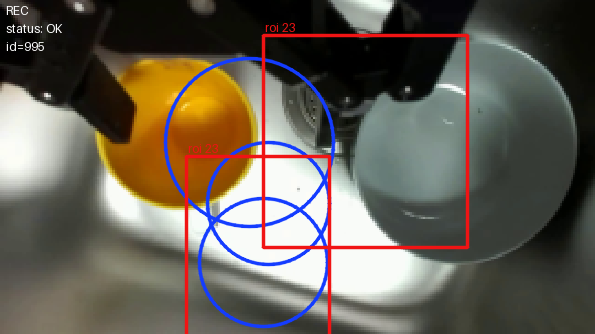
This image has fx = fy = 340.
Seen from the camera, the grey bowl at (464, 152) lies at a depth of 337 millimetres.
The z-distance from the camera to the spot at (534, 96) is 284 millimetres.
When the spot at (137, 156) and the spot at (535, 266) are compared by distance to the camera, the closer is the spot at (137, 156).
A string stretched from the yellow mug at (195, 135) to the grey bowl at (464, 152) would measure 261 millimetres.
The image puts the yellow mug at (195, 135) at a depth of 316 millimetres.
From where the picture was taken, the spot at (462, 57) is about 274 millimetres away.
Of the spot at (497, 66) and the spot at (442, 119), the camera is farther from the spot at (442, 119).
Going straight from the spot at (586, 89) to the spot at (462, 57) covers 108 millimetres.
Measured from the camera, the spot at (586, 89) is 281 millimetres away.
